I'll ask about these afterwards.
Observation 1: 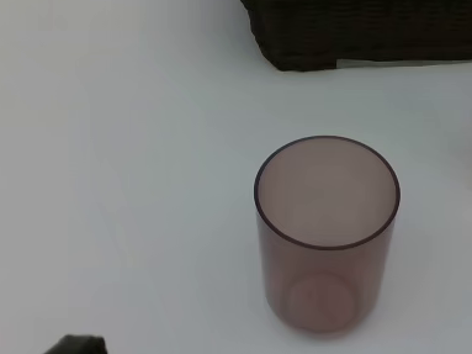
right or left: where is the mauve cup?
Right
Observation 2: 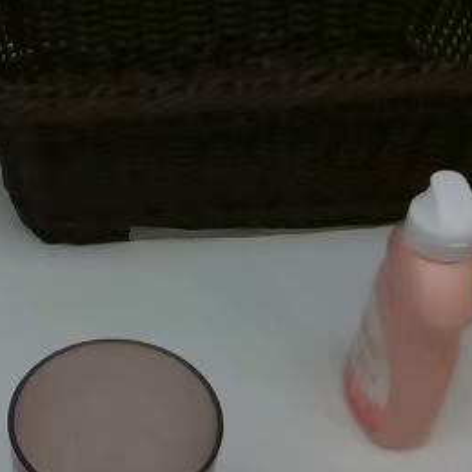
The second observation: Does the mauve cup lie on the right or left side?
Left
